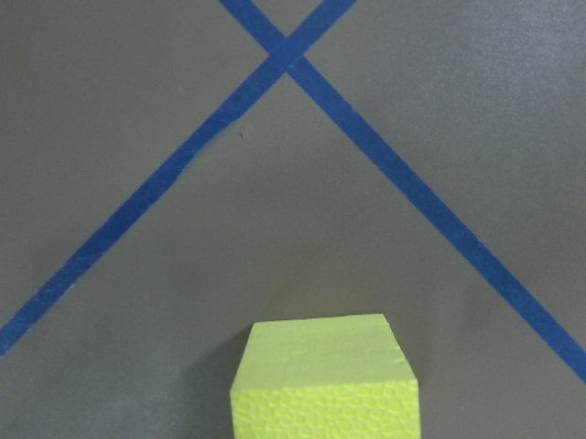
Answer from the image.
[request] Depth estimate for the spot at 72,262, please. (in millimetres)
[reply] 196 mm.
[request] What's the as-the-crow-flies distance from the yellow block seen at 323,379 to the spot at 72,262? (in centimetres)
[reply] Estimated: 13.0 cm.
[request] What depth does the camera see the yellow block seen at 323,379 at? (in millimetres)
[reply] 138 mm, roughly.
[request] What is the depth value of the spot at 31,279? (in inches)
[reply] It's roughly 7.8 in from the lens.
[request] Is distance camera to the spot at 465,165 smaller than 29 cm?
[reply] yes
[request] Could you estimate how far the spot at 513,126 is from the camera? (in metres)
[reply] That's 0.182 m.
